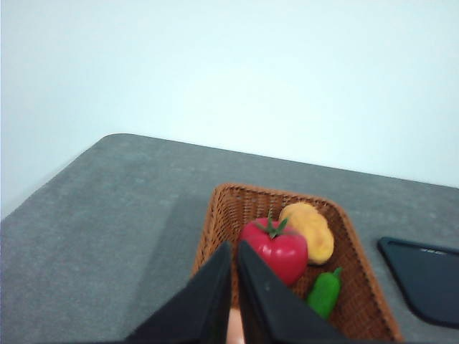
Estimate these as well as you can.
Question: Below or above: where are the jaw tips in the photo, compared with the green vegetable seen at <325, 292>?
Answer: Above.

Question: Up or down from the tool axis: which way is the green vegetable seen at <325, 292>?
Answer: Down.

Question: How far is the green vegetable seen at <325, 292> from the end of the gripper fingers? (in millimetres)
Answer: Approximately 271 millimetres.

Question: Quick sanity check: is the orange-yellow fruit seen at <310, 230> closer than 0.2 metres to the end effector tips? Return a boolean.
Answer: False

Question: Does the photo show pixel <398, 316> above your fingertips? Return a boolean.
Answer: False.

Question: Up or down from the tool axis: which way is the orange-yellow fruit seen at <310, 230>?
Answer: Down.

